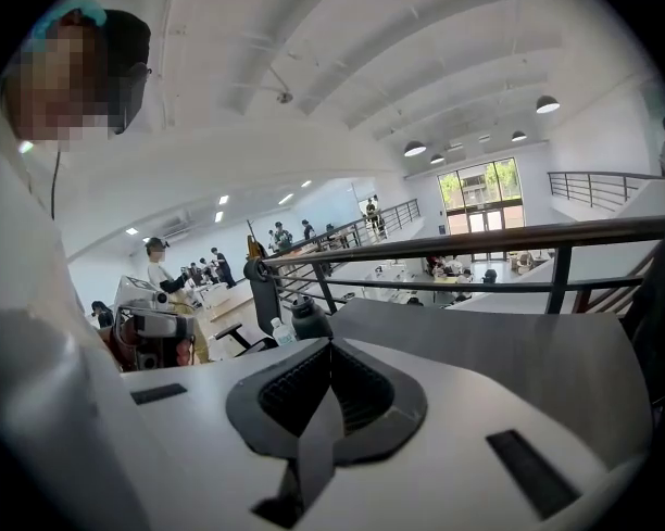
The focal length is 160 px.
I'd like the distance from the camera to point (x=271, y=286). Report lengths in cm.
106.0 cm
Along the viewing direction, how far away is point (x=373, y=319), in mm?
720 mm
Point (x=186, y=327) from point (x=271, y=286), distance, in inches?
36.4 in
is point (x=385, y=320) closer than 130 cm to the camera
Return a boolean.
true
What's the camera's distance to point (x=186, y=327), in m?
0.164 m
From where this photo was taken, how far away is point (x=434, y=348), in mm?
460 mm
